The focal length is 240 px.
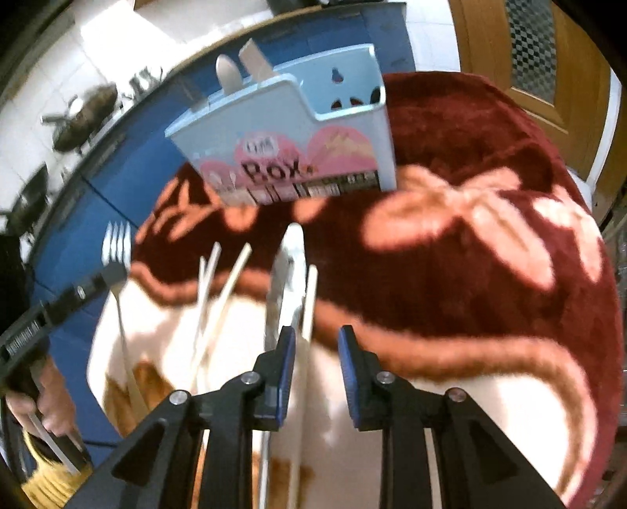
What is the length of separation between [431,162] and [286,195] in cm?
14.2

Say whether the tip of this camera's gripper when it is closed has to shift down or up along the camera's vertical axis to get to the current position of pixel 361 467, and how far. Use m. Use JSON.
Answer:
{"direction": "down", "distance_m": 0.066}

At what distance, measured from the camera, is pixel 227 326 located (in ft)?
0.543

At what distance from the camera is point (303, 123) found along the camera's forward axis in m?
0.141

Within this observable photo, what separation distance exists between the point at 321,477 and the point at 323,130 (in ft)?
0.706

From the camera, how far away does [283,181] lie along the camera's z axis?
19.4 cm

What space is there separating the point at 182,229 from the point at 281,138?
0.175 m

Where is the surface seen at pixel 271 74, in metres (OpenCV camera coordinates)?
(-0.028, -0.130, 0.116)

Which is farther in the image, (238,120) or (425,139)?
(425,139)

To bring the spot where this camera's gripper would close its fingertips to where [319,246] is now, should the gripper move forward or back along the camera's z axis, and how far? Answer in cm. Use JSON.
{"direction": "forward", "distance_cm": 4.1}

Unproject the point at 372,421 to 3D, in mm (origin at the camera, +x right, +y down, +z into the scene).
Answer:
(19, 49, 66)

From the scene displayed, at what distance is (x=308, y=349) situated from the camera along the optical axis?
136 mm

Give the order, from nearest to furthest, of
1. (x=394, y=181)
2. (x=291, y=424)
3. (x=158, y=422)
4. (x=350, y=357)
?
1. (x=158, y=422)
2. (x=350, y=357)
3. (x=291, y=424)
4. (x=394, y=181)

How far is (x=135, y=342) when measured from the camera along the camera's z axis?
200 millimetres

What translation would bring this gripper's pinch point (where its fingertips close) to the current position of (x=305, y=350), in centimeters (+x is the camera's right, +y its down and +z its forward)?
(-0.6, 0.9, 0.7)

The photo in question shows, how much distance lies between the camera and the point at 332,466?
0.098 meters

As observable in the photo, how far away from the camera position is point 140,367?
181 mm

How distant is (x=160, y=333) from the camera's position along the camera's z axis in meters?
0.191

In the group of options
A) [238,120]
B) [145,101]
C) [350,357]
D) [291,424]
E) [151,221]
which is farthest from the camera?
[145,101]

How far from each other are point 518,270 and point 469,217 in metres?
0.051

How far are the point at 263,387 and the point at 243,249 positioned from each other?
0.142 m

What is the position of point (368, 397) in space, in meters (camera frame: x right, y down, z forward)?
(0.018, 0.043, 0.073)

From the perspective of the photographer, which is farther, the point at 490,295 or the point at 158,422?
the point at 490,295

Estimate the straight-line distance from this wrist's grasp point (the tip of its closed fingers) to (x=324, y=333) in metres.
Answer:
0.009

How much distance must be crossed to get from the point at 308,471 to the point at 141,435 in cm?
9.7

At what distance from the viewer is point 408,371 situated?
0.361ft

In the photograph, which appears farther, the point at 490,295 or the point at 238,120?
the point at 238,120
